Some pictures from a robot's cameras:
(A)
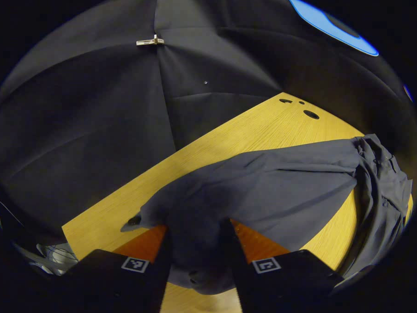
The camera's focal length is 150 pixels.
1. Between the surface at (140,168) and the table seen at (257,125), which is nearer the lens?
table seen at (257,125)
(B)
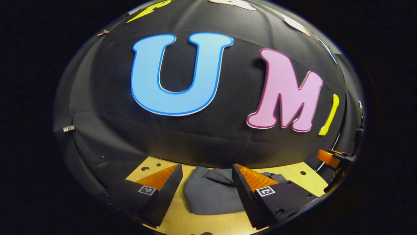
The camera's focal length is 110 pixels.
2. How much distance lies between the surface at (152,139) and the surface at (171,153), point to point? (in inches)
4.3
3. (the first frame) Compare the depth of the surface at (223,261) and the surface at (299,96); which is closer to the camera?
surface at (223,261)
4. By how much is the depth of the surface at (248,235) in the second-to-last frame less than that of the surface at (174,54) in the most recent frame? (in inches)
5.4
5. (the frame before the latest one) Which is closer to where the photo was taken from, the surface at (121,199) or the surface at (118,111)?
surface at (121,199)
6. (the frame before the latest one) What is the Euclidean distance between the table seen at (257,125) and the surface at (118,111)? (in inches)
17.4
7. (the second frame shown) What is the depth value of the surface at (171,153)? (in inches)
17.1
